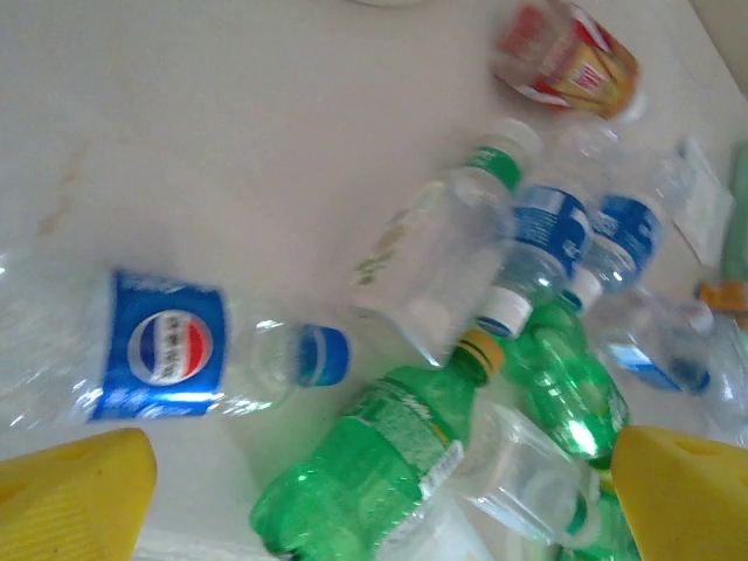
> Which way, left or right, would the green bottle at pixel (x=395, y=447) travel in the picture if someone kicked it straight at the blue-labelled bottle at pixel (x=102, y=341)?
left
> To move the view from the green bottle at pixel (x=395, y=447) over to the blue-labelled bottle at pixel (x=102, y=341), should the frame pan left or right?
left
